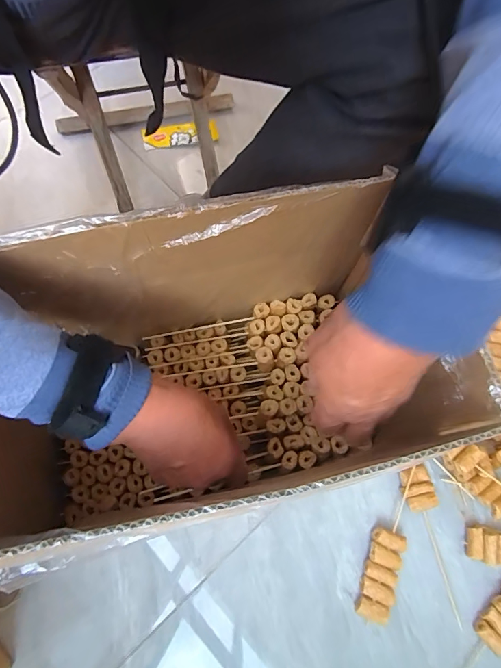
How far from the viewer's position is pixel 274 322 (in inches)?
18.48

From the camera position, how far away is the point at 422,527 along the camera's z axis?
1.709 feet

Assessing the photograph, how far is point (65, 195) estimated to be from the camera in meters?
0.690

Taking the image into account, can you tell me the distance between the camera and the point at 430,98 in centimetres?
27.4

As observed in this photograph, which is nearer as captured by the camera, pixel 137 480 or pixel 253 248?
pixel 253 248

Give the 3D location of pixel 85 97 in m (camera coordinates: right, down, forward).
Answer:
(-0.221, -0.316, 0.544)

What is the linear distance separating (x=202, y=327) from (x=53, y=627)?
38.9 cm

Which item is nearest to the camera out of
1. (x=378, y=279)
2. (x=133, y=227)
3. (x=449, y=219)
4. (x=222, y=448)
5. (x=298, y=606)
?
(x=449, y=219)

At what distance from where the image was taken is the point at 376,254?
0.724 ft

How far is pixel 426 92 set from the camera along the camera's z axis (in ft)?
0.902

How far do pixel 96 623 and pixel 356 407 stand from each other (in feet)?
1.434

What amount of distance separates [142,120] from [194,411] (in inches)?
25.46

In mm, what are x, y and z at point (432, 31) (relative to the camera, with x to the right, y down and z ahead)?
(110, -182, 246)

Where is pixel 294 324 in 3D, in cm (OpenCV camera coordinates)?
(5.1, -1.1, 46.8)

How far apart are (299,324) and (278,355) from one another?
43mm

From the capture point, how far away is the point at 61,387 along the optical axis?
0.257 metres

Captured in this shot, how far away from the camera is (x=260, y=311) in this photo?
0.471m

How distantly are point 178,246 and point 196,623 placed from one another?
0.442 metres

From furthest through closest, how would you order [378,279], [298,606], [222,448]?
1. [298,606]
2. [222,448]
3. [378,279]

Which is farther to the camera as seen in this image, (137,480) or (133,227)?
(137,480)

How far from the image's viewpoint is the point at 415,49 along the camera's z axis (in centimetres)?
27.0

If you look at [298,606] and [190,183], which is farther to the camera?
[190,183]

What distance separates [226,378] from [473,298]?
0.309m
